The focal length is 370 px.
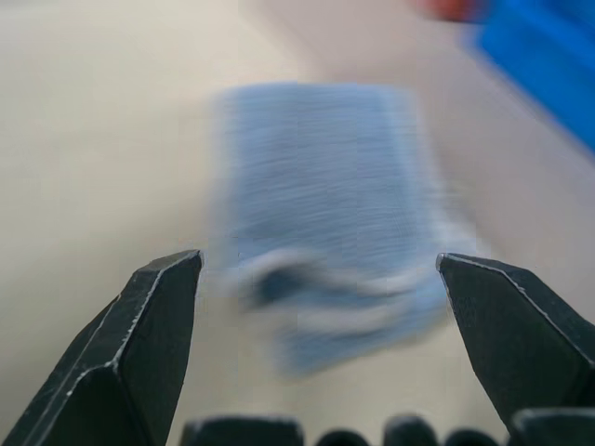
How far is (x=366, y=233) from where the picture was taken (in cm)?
21.4

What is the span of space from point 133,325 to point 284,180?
0.167 meters

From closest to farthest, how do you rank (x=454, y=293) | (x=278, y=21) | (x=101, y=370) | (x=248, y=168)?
(x=101, y=370) < (x=454, y=293) < (x=248, y=168) < (x=278, y=21)

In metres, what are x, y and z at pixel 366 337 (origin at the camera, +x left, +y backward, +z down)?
(-0.037, -0.181, 0.057)

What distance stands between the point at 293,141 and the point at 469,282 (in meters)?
0.171

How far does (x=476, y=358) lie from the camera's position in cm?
8.6

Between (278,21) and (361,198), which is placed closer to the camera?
(361,198)

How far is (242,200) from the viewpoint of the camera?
208 millimetres

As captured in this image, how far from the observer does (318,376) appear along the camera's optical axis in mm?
167

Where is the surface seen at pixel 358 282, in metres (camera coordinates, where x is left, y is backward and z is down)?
(-0.035, -0.196, 0.032)

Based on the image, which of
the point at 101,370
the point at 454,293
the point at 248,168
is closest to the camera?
the point at 101,370

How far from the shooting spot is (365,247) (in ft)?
0.686

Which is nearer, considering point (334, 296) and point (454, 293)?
point (454, 293)

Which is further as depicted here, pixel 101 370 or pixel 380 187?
pixel 380 187

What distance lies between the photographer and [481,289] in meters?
0.084

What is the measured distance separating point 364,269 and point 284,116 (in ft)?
0.389

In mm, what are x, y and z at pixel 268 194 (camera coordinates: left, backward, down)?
(14, -214, -16)

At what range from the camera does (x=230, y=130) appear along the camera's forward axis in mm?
234

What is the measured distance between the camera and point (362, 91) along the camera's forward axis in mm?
285

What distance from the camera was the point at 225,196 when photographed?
207 millimetres

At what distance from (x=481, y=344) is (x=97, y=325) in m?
0.080

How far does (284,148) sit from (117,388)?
0.194m

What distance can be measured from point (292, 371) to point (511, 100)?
12.52 inches
